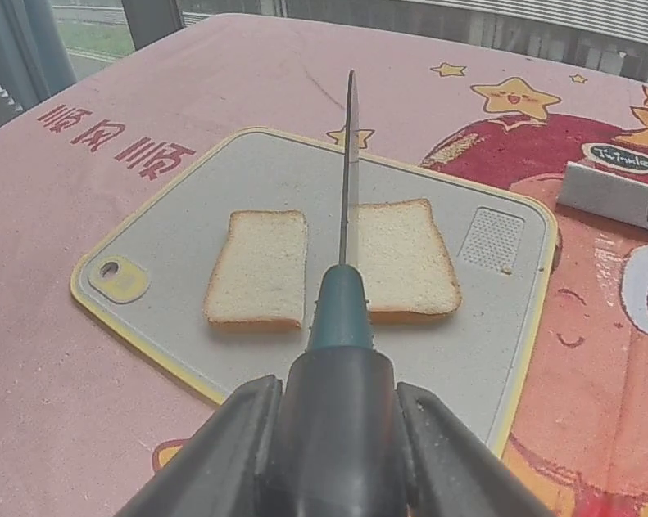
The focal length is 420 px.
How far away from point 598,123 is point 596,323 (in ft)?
0.72

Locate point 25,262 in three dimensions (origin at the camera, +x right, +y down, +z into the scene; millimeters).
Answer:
(-209, 11, 269)

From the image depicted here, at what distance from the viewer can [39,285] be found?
0.26 m

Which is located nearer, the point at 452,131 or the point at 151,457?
the point at 151,457

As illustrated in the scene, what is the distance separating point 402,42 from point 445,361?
0.41 m

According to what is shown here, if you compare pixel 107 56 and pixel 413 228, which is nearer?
pixel 413 228

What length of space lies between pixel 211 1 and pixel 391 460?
134.7cm

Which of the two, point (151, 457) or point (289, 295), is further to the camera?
point (289, 295)

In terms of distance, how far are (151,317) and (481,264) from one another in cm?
18.7

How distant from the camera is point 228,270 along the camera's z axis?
23.6cm

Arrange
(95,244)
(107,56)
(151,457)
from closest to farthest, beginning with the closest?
(151,457) < (95,244) < (107,56)

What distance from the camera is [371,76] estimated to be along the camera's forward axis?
413 millimetres

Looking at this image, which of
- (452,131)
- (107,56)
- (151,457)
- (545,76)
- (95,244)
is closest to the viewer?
(151,457)

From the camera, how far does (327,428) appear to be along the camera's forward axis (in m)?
0.07

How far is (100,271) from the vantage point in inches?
10.10

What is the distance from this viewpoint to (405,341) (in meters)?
0.21

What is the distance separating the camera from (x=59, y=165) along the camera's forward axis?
1.139ft

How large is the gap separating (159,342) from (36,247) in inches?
5.59

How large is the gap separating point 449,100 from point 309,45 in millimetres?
213

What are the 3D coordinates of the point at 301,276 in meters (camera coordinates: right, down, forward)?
(-0.012, 0.010, 0.232)

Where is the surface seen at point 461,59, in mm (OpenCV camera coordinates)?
(156, -220, 430)

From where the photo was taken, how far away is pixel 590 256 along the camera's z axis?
0.775 ft

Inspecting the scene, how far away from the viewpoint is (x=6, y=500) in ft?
0.55
